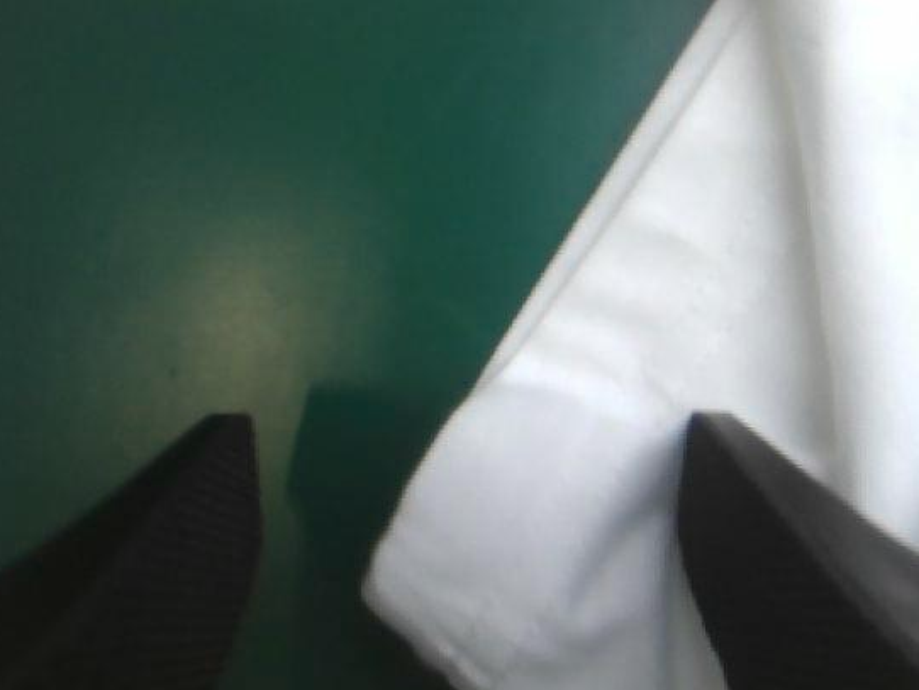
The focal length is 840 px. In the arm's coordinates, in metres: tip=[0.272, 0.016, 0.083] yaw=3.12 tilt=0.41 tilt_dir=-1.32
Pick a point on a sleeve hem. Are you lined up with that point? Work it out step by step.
Sleeve hem: pixel (494, 570)
Where the gripper would land: (485, 464)
Error right in the image ≈ 0.001 m
Error up in the image ≈ -0.015 m
Image right, in the arm's axes = (cos(yaw), sin(yaw)) = (cos(3.12), sin(3.12)) = (-1.000, 0.022)
Image up, in the arm's axes = (-sin(yaw), cos(yaw)) = (-0.022, -1.000)
Move = error right * image right + error up * image up = 0.001 * (-1.000, 0.022) + (-0.015) * (-0.022, -1.000) = (-0.001, 0.015) m
Target = tip + move = (0.272, 0.016) + (-0.001, 0.015) = (0.271, 0.031) m
Distance to move = sqrt((-0.001)^2 + 0.015^2) = 0.015 m
Lined up (within 0.02 m)? 0.015 < 0.02, so yes
